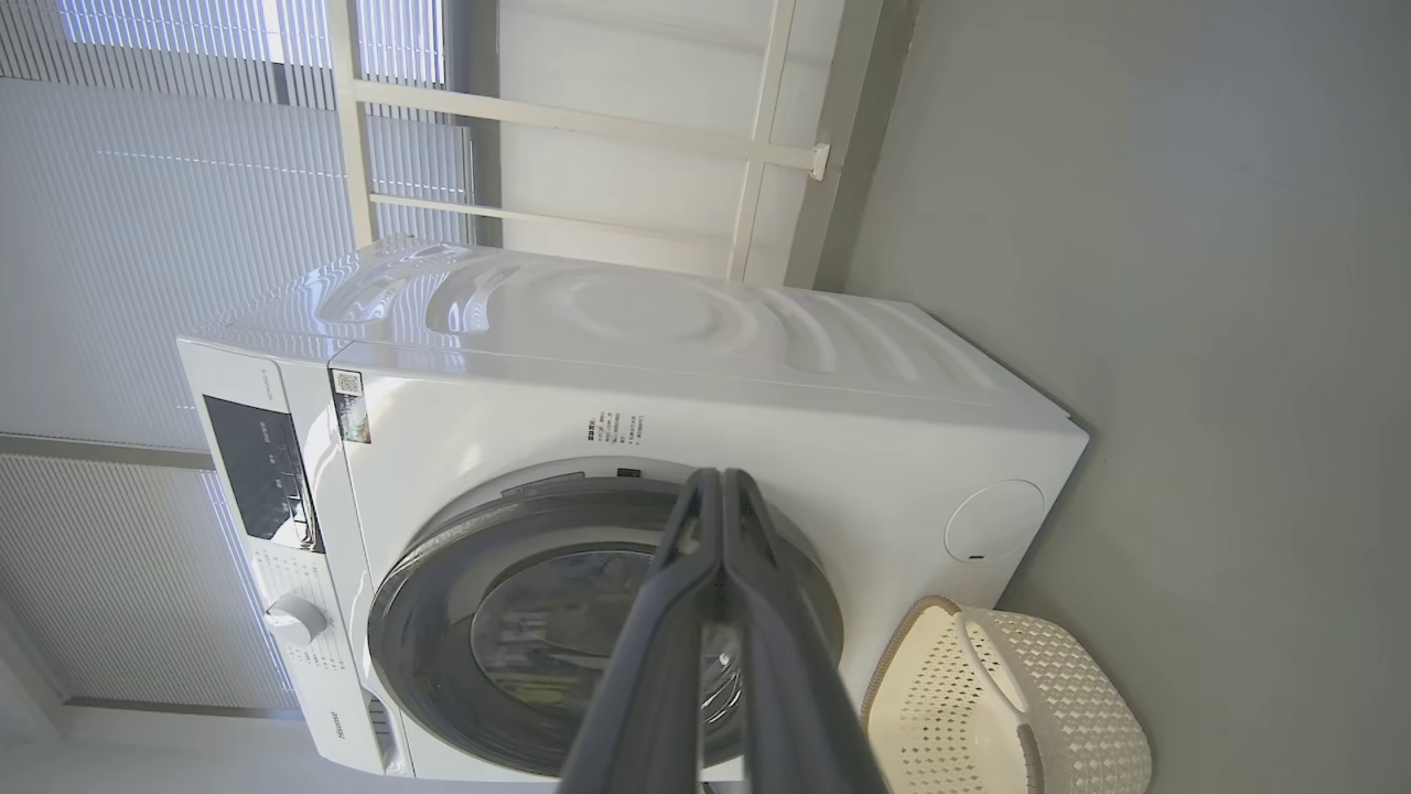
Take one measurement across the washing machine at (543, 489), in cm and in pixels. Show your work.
True size ≈ 78.7 cm
Endpoints: (248, 565), (1008, 372)
Size in the image = √((1008 - 248)² + (565 - 372)²) = 784 px
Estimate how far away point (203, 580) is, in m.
1.326
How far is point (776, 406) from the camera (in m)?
0.450
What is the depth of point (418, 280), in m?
0.564
